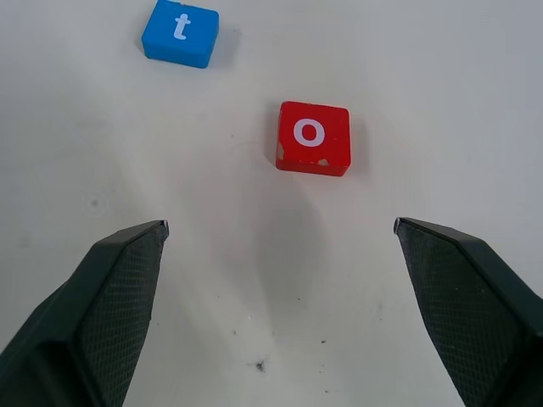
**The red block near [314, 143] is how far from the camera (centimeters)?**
Close to 14.8 cm.

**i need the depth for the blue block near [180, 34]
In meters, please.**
0.161 m, roughly.

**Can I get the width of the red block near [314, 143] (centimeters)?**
Best guess: 3.2 cm.

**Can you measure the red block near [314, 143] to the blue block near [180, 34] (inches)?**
3.4 in or so.

